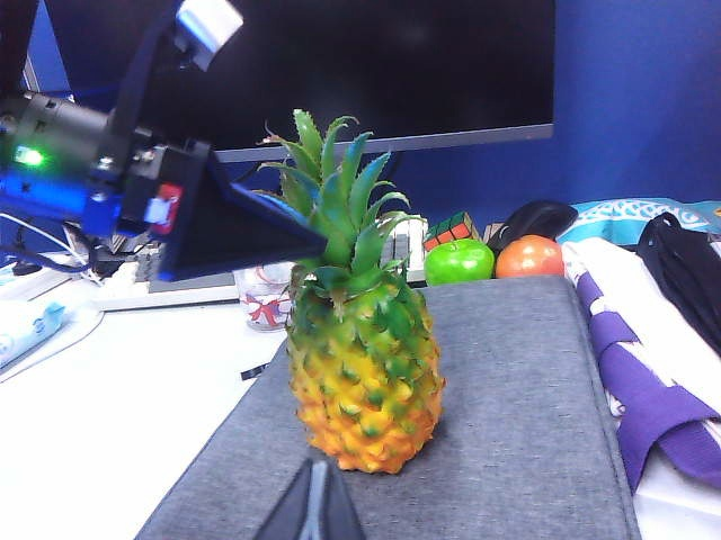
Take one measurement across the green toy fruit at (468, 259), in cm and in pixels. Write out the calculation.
True size ≈ 7.5 cm
Edge pixels: (425, 265), (494, 256)
Size in pixels = √((494 − 425)² + (265 − 256)²) = 70 px
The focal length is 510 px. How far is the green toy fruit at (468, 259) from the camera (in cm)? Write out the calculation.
Depth = focal length × true size ÷ size in pixels = 510 × 7.5 ÷ 70 = 54.6 cm
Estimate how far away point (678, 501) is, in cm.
29.9
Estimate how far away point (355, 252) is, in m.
0.286
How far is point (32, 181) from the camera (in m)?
0.230
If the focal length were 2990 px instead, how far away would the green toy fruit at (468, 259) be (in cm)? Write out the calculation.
Depth = focal length × true size ÷ size in pixels = 2990 × 7.5 ÷ 70 = 320.4 cm
